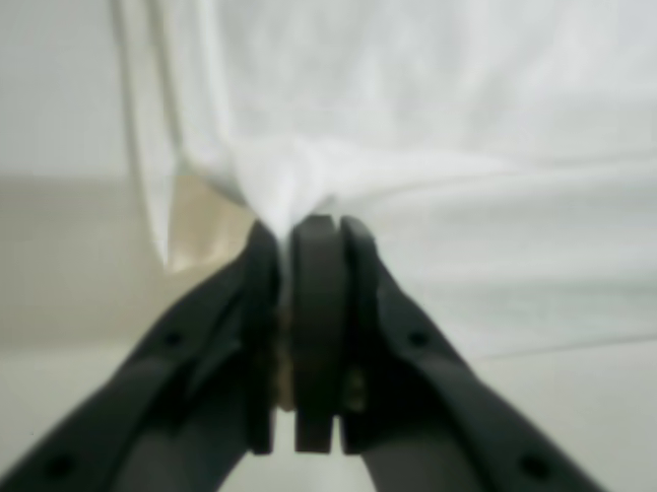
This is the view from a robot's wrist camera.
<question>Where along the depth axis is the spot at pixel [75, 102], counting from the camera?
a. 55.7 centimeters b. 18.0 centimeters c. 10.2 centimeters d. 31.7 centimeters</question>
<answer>b.</answer>
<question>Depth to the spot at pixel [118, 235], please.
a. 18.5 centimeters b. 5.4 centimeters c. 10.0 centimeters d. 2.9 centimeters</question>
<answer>a.</answer>
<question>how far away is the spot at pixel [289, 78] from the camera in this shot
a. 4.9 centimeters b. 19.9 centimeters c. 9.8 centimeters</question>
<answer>b.</answer>
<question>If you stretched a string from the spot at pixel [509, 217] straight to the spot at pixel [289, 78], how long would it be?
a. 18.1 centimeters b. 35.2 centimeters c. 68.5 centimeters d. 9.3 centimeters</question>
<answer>d.</answer>
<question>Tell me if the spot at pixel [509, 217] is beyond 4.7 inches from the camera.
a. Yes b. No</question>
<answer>a.</answer>
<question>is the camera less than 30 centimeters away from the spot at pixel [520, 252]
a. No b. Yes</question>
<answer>b.</answer>
